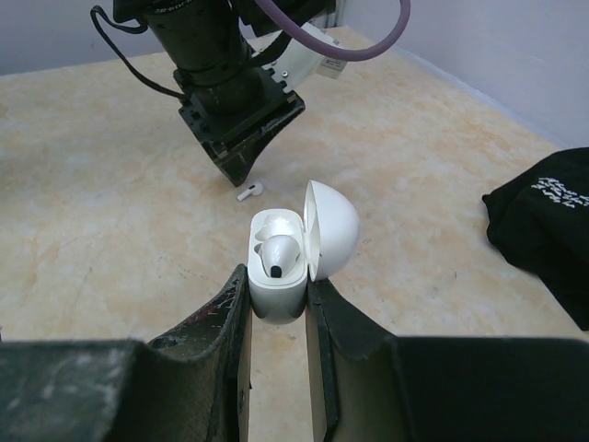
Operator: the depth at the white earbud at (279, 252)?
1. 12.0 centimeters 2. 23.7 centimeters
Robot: 1.
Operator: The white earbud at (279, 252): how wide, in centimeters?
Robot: 1.3 centimeters
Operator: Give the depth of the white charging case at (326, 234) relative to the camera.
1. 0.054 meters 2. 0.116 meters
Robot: 2.
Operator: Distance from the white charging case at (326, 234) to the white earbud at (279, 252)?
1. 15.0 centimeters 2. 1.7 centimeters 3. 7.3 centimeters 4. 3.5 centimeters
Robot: 2.
